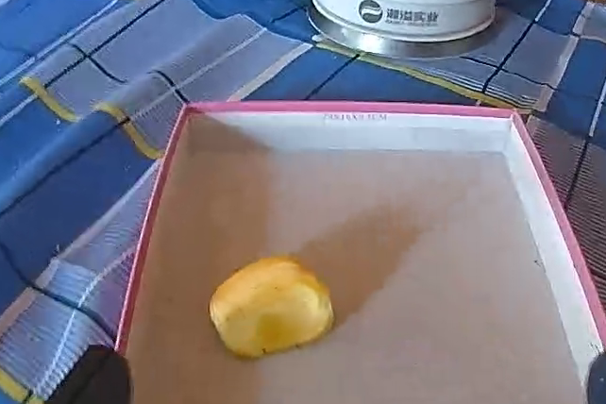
Judging by the image, how wide do you think the yellow peeled fruit near column 269, row 307 is?
(1) 7 cm (2) 5 cm (3) 11 cm (4) 3 cm
-> (2)
